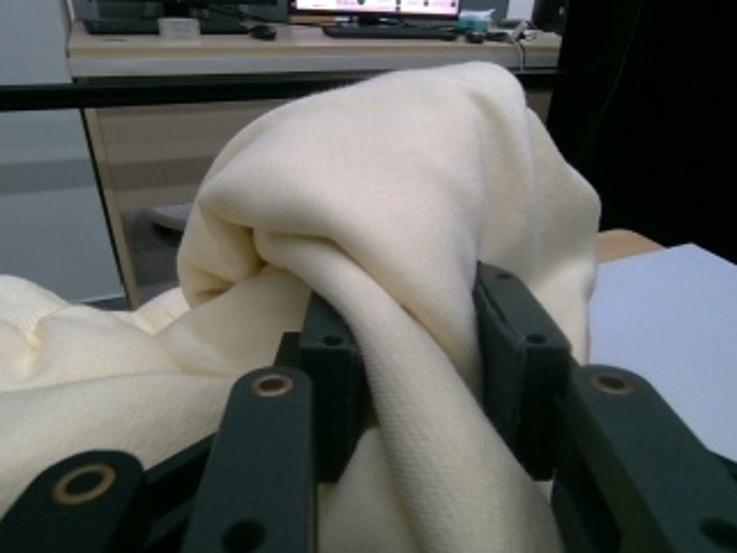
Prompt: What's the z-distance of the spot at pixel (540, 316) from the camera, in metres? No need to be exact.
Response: ~0.09 metres

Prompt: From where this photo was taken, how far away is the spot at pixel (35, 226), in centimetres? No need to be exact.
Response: ~126 centimetres

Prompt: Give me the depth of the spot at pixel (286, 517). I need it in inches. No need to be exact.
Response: ~2 inches

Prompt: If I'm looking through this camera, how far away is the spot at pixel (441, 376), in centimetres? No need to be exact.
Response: ~8 centimetres

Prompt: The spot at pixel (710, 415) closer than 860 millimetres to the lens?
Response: yes

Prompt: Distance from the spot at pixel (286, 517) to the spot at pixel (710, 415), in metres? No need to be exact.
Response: ~0.48 metres

